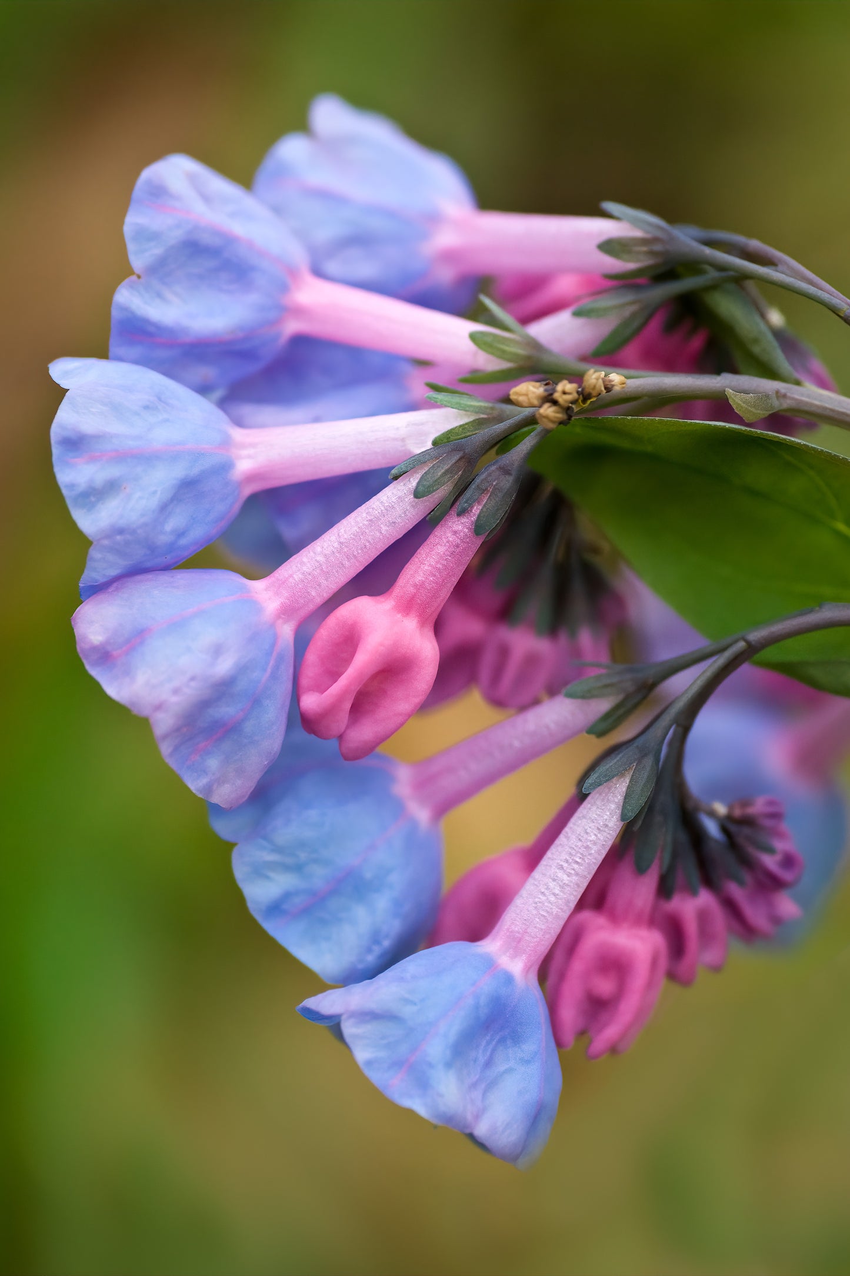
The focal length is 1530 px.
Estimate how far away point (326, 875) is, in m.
0.085
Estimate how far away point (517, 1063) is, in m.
0.079
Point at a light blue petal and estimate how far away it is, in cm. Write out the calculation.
Location: (456, 1045)
Edge pixels: (357, 984), (556, 1109)
Span in pixels = √((556 - 357)² + (1109 - 984)²) = 235 px
Real span ≈ 1.2 cm
Depth = focal length · real span / span in pixels = 1530 · 1.2 / 235 = 7.8 cm
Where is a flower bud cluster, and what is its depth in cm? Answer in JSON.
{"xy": [565, 396], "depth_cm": 7.9}
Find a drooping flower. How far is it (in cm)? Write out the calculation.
Location: (259, 290)
Edge pixels: (133, 259), (587, 347)
Span in pixels = √((587 - 133)² + (347 - 259)²) = 462 px
Real span ≈ 2.7 cm
Depth = focal length · real span / span in pixels = 1530 · 2.7 / 462 = 8.9 cm
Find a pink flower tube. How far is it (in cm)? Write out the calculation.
Location: (383, 646)
Edge pixels: (324, 738), (479, 503)
Span in pixels = √((479 - 324)² + (738 - 503)²) = 282 px
Real span ≈ 1.5 cm
Depth = focal length · real span / span in pixels = 1530 · 1.5 / 282 = 8.1 cm
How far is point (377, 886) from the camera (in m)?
0.086
